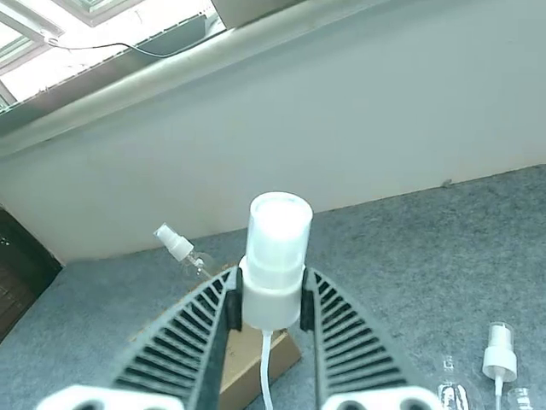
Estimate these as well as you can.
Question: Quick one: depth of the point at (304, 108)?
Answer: Depth: 46.0 centimeters.

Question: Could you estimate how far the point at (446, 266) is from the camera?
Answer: Roughly 39.8 centimeters from the viewpoint.

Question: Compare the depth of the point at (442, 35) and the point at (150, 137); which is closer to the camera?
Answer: Pretty sure it's the point at (442, 35).

